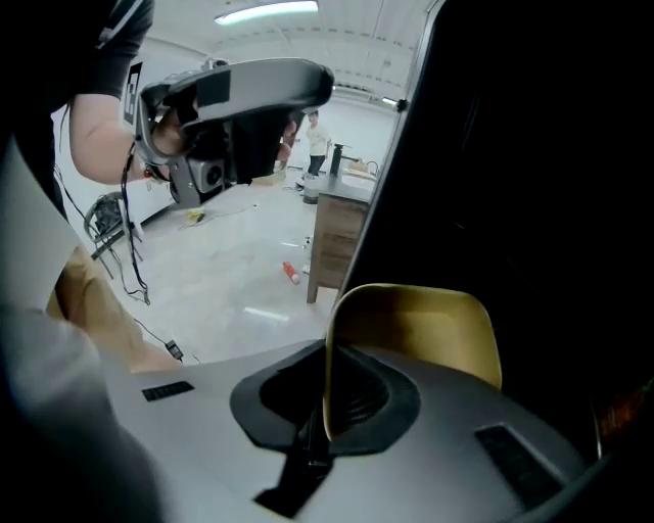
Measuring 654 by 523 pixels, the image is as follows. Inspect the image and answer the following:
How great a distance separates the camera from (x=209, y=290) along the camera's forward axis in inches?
42.64

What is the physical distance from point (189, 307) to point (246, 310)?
1.586 ft

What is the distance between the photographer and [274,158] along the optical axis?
13.3 centimetres

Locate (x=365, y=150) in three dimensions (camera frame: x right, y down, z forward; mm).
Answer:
(1219, -3821, 4586)

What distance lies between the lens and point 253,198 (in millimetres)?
2600

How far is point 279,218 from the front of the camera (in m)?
2.147

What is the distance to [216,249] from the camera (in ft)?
4.751

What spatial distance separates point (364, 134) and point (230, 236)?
5.258 metres

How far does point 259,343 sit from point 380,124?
20.481 ft

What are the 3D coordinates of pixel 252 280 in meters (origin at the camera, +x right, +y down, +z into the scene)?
(-0.663, 0.161, 1.250)

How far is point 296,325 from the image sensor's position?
1033 millimetres

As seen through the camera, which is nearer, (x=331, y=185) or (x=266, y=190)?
(x=331, y=185)

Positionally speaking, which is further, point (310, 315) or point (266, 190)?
point (266, 190)

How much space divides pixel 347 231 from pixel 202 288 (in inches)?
49.60

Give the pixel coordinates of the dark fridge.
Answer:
(531,205)

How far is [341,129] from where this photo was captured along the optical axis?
13.955 feet

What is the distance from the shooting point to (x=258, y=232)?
5.919 ft

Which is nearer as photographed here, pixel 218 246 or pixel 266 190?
pixel 218 246

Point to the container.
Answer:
[419,332]
